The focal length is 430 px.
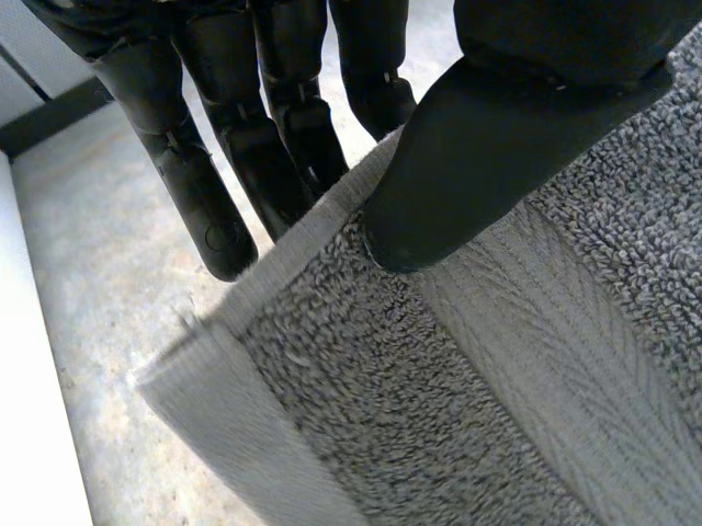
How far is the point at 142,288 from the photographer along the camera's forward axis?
0.861 m

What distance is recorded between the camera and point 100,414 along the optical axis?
2.476ft

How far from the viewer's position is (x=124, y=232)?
91.7 cm

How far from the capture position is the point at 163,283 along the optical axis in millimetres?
862

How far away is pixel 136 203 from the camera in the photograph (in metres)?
0.946

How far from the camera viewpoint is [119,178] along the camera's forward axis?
3.211 ft

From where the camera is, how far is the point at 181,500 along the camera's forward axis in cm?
66.1

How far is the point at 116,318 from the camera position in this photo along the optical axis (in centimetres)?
83.7

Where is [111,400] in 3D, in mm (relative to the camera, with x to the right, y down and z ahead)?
(-432, 241, 766)

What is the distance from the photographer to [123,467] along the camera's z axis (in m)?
0.699
